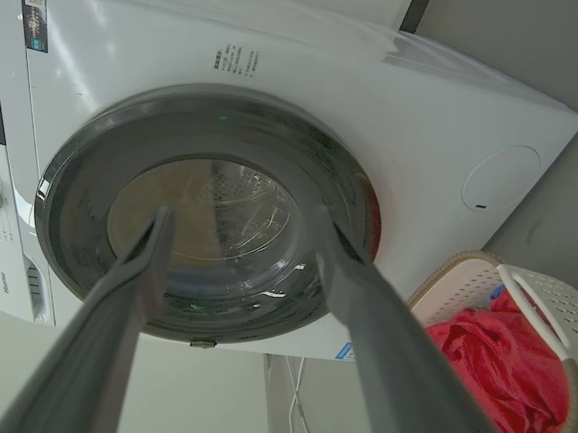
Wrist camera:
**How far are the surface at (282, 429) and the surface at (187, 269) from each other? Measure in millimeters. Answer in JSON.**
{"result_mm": 1026}

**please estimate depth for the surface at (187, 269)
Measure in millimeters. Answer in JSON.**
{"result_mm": 623}

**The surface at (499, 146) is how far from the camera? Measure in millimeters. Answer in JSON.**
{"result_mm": 506}

